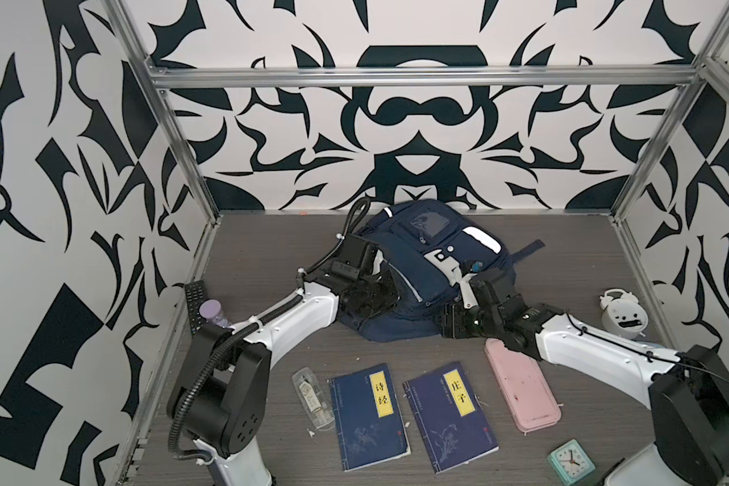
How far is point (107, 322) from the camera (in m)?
0.842
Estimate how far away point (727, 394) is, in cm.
47.0
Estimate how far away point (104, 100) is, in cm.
82.7
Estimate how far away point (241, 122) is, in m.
1.057
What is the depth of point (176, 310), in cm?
109.1
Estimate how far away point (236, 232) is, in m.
1.244
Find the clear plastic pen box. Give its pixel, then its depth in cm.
(319, 410), 86.6 cm
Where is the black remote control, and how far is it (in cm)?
(195, 291), 104.0 cm
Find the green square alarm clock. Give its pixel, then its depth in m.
(570, 460), 0.804 m
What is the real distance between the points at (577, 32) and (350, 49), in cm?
48.1
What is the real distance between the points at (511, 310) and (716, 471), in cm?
32.4
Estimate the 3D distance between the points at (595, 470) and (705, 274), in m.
0.501
